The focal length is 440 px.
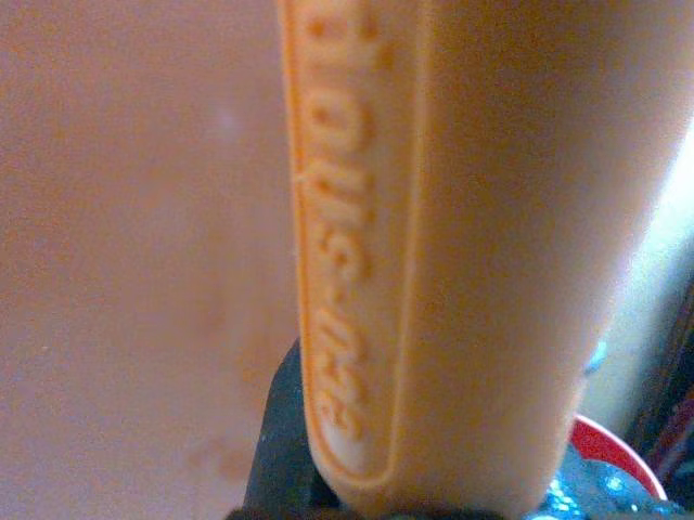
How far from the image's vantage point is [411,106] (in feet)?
0.136

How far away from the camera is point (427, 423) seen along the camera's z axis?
0.177ft

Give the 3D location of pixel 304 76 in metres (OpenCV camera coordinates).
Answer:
(-0.005, -0.020, 0.047)

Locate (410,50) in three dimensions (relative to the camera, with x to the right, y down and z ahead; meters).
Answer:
(0.005, -0.019, 0.039)

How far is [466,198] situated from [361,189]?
11mm

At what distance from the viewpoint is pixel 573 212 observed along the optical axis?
4.2 cm

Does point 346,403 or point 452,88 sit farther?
point 346,403

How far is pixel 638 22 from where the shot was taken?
35mm

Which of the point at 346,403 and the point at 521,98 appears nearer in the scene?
the point at 521,98

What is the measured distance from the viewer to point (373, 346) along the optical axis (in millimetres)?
54

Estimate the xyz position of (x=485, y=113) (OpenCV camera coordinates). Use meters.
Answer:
(0.012, -0.013, 0.039)

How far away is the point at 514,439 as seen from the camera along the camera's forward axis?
54 millimetres

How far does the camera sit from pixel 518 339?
4.8cm

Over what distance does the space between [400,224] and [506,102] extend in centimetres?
1.5

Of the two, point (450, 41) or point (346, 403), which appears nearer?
point (450, 41)

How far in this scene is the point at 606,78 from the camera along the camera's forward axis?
3.7cm

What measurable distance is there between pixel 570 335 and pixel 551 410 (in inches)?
0.42

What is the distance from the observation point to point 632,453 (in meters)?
0.746

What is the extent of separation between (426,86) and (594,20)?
14 millimetres
